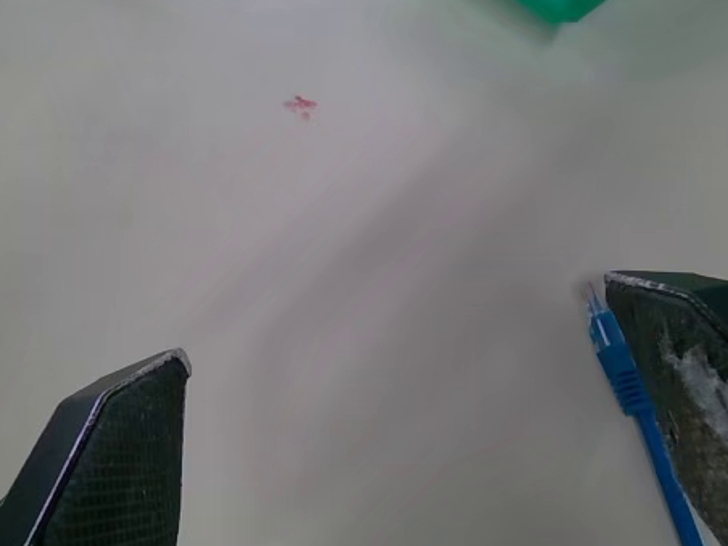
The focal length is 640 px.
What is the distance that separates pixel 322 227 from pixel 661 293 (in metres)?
0.133

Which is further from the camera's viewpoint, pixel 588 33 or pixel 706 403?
pixel 588 33

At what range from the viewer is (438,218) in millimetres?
207

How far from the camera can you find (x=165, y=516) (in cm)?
8.4

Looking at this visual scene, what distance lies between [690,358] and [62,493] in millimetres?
73

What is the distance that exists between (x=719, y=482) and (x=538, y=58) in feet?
0.616

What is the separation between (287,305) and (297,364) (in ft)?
0.067

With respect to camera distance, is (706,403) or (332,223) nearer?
(706,403)

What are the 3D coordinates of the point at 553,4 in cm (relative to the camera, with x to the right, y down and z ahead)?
(6.2, -8.8, 21.4)

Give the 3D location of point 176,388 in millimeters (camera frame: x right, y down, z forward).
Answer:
(-30, 18, 98)

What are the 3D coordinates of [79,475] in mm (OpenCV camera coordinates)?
(-30, 22, 65)

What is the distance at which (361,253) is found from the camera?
0.201 meters

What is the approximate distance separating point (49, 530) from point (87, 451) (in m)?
0.010

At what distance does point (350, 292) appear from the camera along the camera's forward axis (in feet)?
0.637

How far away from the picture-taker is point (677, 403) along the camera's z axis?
82 millimetres

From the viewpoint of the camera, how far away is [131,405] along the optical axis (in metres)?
0.080

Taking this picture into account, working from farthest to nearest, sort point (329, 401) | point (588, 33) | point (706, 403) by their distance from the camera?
point (588, 33)
point (329, 401)
point (706, 403)

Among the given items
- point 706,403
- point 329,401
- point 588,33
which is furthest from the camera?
point 588,33

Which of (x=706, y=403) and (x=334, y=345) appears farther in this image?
(x=334, y=345)

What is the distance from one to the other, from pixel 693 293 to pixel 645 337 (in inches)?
0.53

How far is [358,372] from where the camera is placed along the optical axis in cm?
18.0

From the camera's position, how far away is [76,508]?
6.4 centimetres

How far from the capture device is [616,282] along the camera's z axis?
10.1cm
